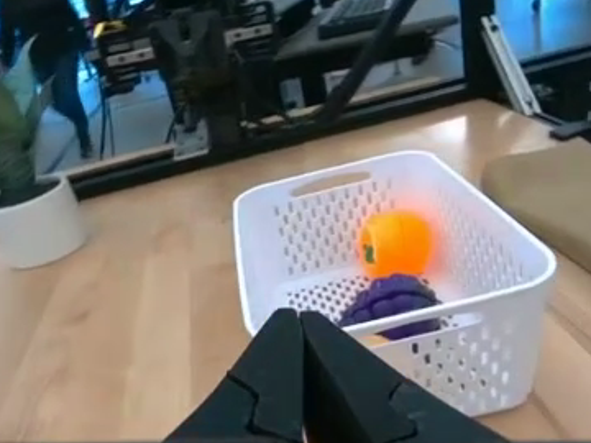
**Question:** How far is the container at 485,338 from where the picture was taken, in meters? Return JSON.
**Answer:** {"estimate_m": 0.254}

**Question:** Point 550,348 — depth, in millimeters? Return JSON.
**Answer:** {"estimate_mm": 320}

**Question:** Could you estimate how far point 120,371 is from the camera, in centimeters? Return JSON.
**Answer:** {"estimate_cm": 37.4}

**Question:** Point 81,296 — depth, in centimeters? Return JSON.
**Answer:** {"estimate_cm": 48.6}

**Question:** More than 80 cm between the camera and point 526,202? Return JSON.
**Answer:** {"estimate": false}

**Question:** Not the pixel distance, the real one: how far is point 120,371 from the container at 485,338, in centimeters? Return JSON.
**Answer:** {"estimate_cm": 25.3}

